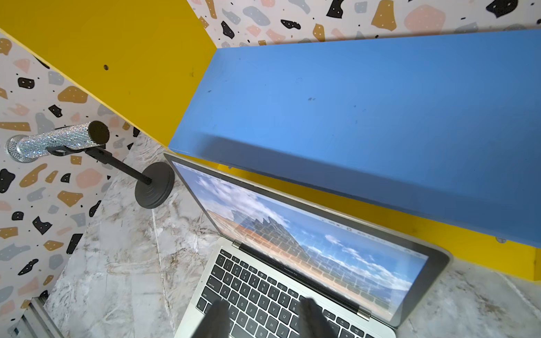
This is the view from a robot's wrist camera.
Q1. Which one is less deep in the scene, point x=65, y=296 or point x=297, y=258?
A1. Checking point x=65, y=296 against point x=297, y=258, the one with less depth is point x=297, y=258.

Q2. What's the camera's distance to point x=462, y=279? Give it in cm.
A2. The depth at point x=462, y=279 is 29.2 centimetres.

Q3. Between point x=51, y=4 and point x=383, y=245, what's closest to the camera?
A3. Comparing how far point x=51, y=4 and point x=383, y=245 are from the camera, the nearer is point x=383, y=245.

